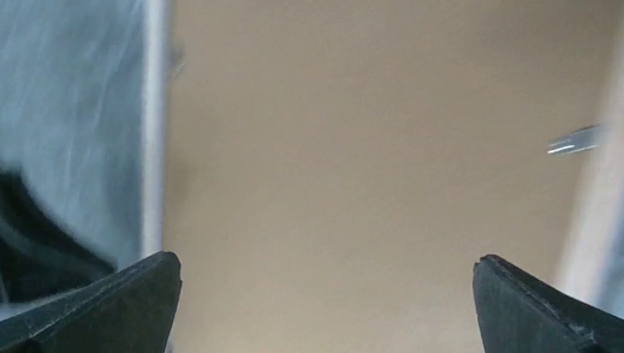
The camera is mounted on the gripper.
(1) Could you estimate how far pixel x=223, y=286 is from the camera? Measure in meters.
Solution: 0.404 meters
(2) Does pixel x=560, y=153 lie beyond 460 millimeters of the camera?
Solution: no
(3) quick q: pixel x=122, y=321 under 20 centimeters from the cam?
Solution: yes
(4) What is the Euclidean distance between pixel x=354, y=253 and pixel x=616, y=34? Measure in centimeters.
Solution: 17.9 centimeters
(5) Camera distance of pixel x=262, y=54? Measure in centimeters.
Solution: 34.3 centimeters
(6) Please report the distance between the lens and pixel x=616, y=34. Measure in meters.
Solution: 0.205 meters
